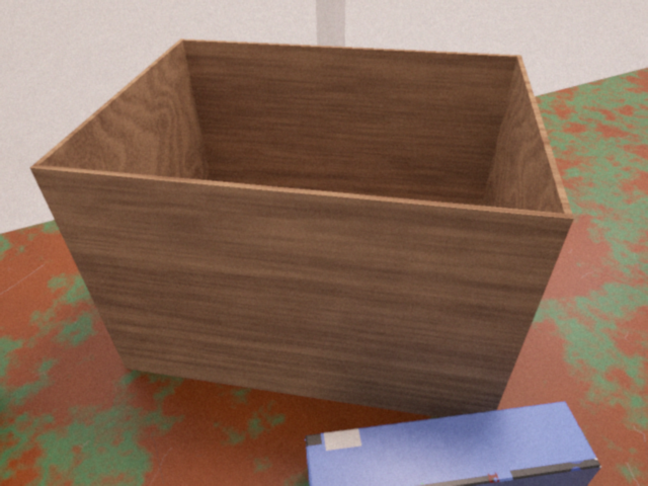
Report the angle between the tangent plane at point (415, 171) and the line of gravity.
0 deg
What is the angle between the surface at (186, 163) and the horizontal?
90 deg
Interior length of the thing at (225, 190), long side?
20.2 cm
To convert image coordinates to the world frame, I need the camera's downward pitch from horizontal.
41 deg
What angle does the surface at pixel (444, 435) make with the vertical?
90 deg
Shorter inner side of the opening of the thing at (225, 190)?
14.8 cm
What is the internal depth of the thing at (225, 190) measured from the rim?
13.5 cm
